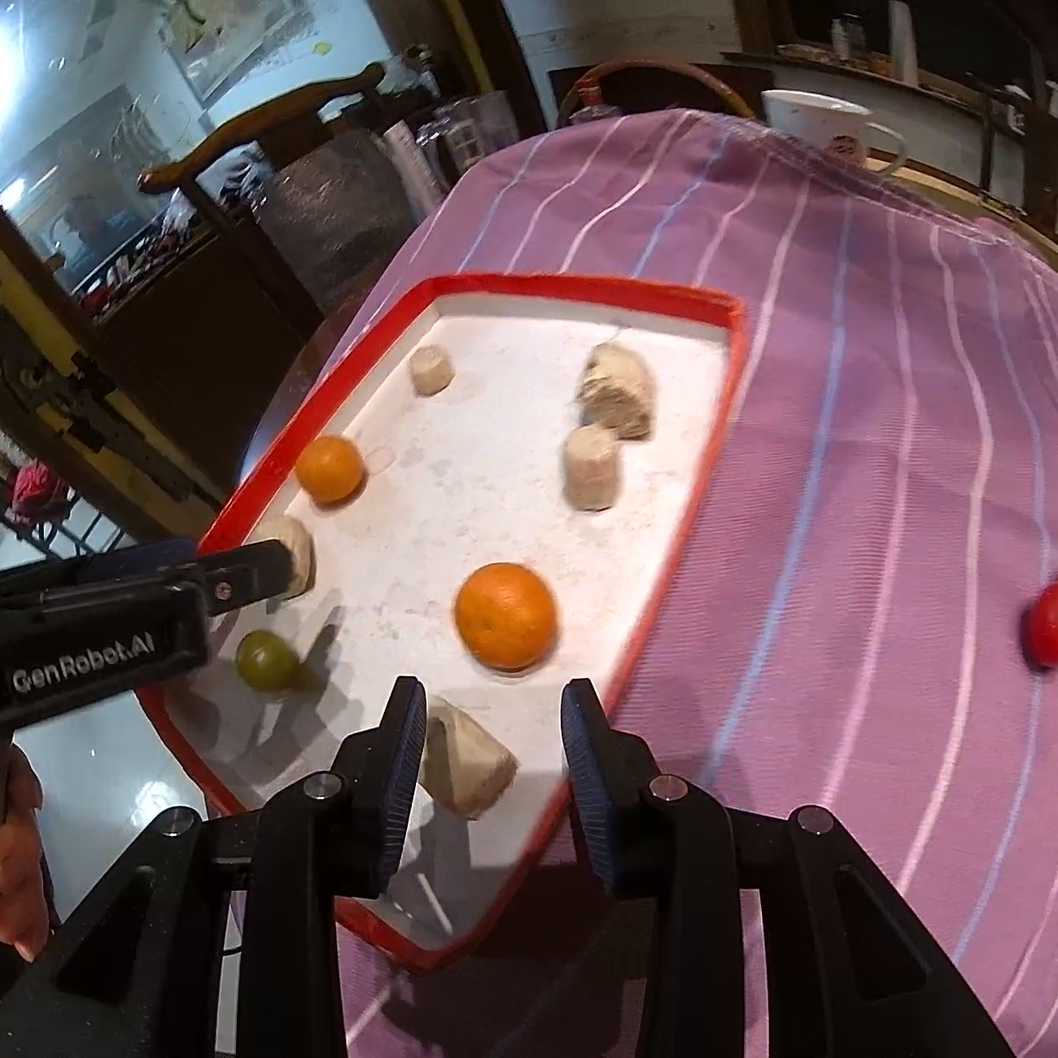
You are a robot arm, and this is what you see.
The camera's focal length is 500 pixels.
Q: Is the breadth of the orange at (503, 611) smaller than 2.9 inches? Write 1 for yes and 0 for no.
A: 1
